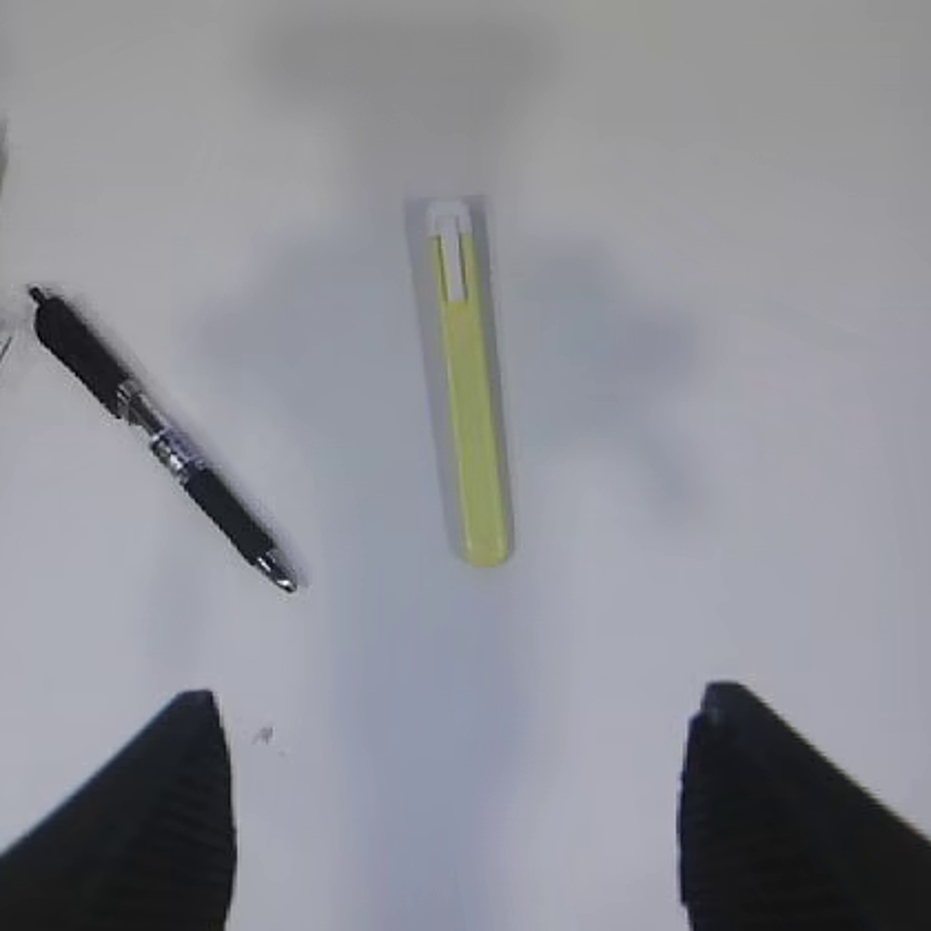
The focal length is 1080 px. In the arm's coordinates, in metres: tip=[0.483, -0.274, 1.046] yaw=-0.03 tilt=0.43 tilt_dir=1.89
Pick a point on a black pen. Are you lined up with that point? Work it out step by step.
Black pen: pixel (63, 331)
Where the gripper would land: (549, 544)
Gap right in the picture ≈ -0.176 m
Gap up in the picture ≈ 0.077 m
Picture right, in the arm's axes = (cos(yaw), sin(yaw)) = (cos(-0.03), sin(-0.03)) = (1.000, -0.030)
Picture up, in the arm's axes = (-sin(yaw), cos(yaw)) = (0.030, 1.000)
Move = gap right × picture right + gap up × picture up = -0.176 × (1.000, -0.030) + 0.077 × (0.030, 1.000) = (-0.174, 0.082) m
Target = tip + move = (0.483, -0.274) + (-0.174, 0.082) = (0.309, -0.192) m
Length of the move = √((-0.174)² + 0.082²) = 0.192 m
Lined up (within 0.02 m)? 0.192 ≥ 0.02, so no
